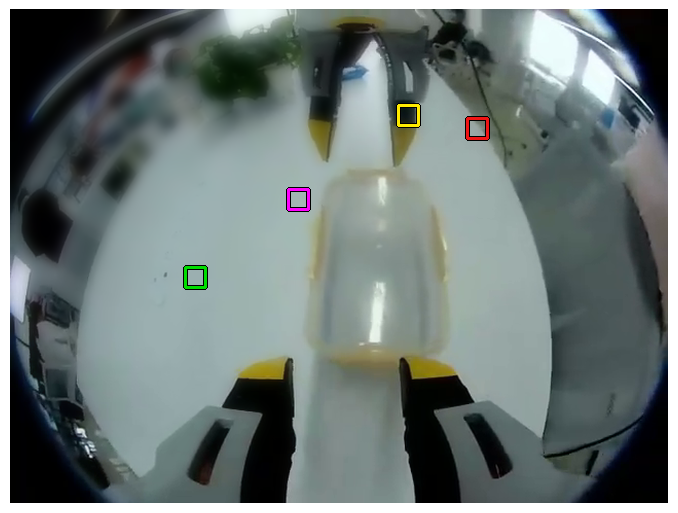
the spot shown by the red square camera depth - 35.8 centimetres
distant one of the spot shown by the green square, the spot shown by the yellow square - the spot shown by the green square
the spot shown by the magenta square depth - 30.7 centimetres
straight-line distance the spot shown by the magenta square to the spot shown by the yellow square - 20.2 centimetres
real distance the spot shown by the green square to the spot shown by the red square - 61.0 centimetres
